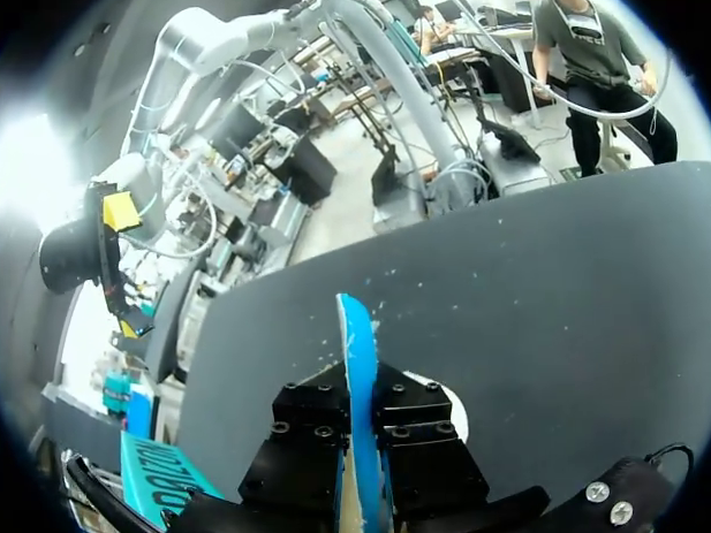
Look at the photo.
The camera is separated from the surface at x=318, y=121 by 3.64m.
Depth-wise, of the black table at pixel x=562, y=294 and the surface at x=290, y=120, the nearer is the black table at pixel x=562, y=294.
The photo places the surface at x=289, y=258 at a depth of 1.86m.
The Euclidean distance from the black table at pixel x=562, y=294 to the surface at x=286, y=221 measures 1.97m.
Relative to the surface at x=536, y=172, the surface at x=443, y=147 is further back by 0.17m.
Between the surface at x=551, y=191 and the surface at x=286, y=221, the one more in the foreground is the surface at x=551, y=191.
